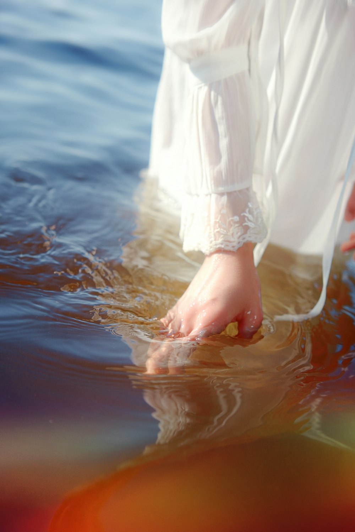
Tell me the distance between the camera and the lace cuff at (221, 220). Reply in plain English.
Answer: Seen from the camera, the lace cuff at (221, 220) lies at a depth of 0.990m.
